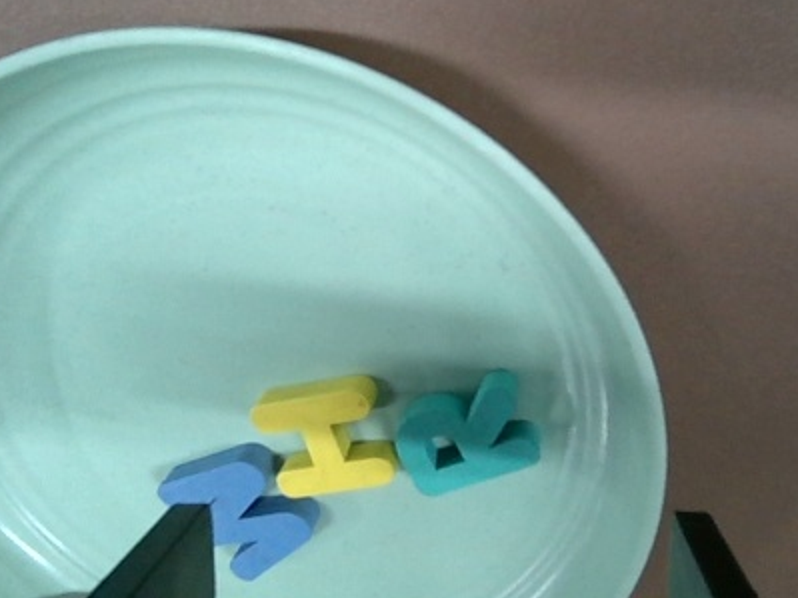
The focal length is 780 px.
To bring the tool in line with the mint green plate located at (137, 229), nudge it left.
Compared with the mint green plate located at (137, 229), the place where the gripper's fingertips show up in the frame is lower.
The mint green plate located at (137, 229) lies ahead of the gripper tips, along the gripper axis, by 2.9 cm.
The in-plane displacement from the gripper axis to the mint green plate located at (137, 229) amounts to 7.6 cm left and 6.7 cm up.
